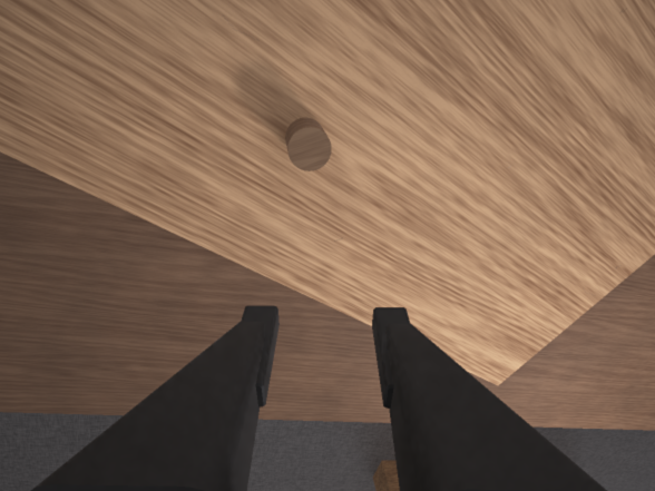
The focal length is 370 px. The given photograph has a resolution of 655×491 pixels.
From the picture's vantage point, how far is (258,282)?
0.889 ft

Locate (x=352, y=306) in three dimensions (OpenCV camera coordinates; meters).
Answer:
(0.020, 0.049, 0.293)

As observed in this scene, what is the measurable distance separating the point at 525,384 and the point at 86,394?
41.6 centimetres

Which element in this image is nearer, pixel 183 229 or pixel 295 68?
pixel 295 68

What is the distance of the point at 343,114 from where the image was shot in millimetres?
218

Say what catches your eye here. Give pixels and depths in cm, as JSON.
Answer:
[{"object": "cylinder", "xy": [308, 145], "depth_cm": 19.8}]

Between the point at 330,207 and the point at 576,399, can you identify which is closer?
the point at 330,207

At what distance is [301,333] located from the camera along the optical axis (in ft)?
0.992

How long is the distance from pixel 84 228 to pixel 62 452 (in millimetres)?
1930

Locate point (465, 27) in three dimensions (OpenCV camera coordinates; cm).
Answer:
(7.6, -12.1, 20.4)

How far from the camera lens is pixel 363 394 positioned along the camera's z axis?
35.4 cm

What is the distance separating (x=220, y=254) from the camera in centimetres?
25.2

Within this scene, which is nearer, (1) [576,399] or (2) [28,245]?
(2) [28,245]

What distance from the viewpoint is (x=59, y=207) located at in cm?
22.3

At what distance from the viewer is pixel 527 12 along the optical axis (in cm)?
20.5

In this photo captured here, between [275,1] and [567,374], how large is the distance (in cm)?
43.2

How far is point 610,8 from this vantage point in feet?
0.690

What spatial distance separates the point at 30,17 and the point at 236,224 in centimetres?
14.1
